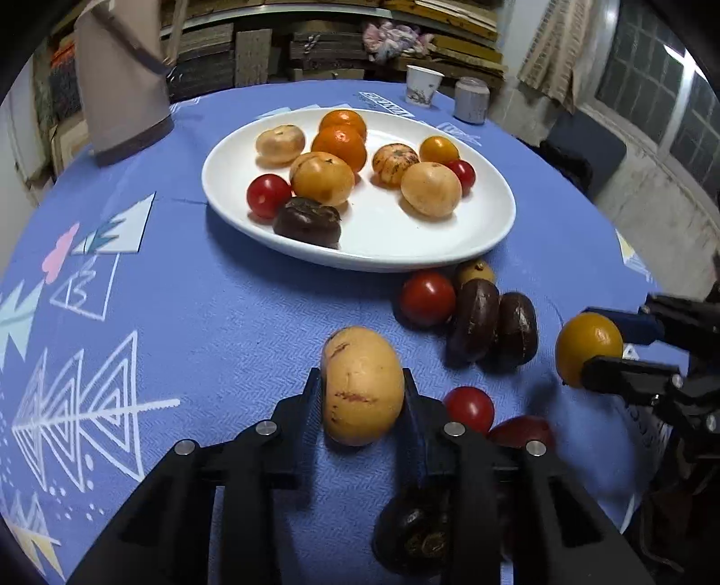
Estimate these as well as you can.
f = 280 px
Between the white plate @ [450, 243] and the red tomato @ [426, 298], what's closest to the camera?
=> The red tomato is in front.
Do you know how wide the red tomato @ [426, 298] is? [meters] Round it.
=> Best guess: 0.03 m.
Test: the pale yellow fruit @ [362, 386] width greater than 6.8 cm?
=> No
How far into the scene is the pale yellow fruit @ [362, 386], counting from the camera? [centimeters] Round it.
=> About 9 cm.
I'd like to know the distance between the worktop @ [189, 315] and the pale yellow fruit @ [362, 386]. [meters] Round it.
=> Looks like 0.11 m.
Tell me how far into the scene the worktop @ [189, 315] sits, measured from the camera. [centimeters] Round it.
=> Close to 14 cm.
